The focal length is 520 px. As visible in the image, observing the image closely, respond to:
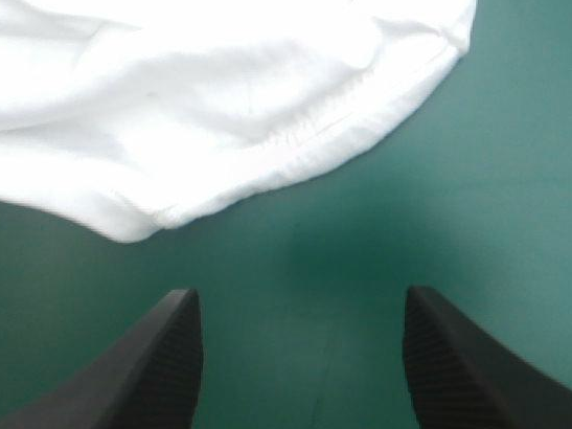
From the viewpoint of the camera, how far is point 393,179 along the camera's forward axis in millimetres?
191

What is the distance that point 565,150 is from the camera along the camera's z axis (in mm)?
180

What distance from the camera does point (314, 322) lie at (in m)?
0.197

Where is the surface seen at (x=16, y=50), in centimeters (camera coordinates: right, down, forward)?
(-10.9, -6.6, 20.9)

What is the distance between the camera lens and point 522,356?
18.6 centimetres

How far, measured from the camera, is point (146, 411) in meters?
0.087

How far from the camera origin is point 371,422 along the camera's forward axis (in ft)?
0.640

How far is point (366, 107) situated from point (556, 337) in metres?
0.104

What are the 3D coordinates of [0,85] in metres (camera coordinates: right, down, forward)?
(-0.114, -0.052, 0.206)

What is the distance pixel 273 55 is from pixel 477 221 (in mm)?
94

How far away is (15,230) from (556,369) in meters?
0.212

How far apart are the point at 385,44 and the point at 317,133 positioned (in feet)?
0.130

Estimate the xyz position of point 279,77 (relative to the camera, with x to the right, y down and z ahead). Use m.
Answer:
(-0.002, -0.049, 0.183)

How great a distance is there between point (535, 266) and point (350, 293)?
0.066 m

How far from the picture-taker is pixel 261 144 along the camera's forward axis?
19.2cm

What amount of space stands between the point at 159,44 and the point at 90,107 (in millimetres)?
39

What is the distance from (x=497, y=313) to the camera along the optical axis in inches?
7.33

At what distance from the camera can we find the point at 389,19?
0.179 m
